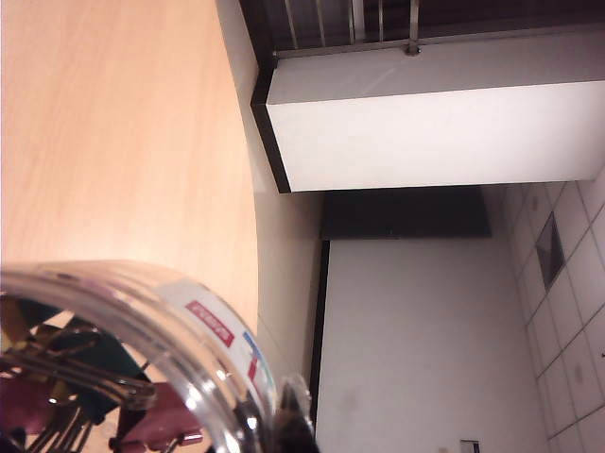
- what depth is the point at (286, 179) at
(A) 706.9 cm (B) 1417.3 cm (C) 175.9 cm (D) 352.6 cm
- (D)
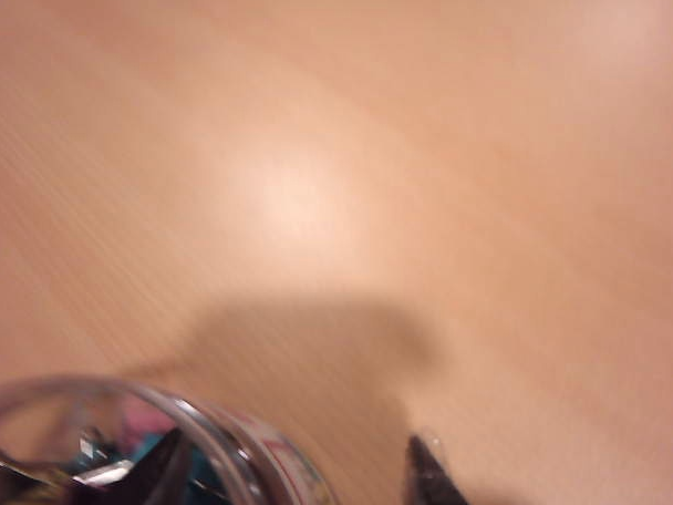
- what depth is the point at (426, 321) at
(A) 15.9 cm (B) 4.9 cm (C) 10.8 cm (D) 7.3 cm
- (A)
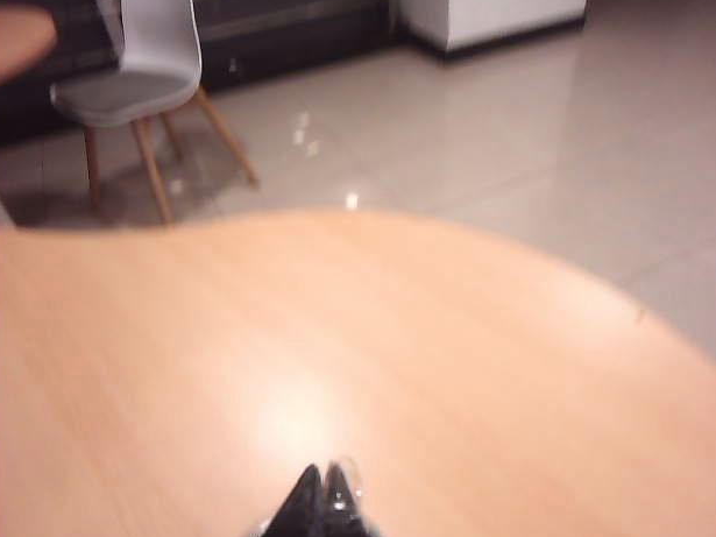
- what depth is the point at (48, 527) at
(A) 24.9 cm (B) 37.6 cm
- (B)
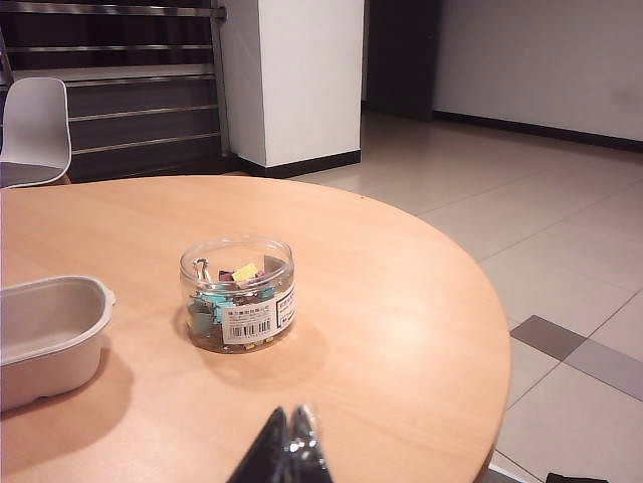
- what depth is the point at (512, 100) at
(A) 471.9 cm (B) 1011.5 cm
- (A)
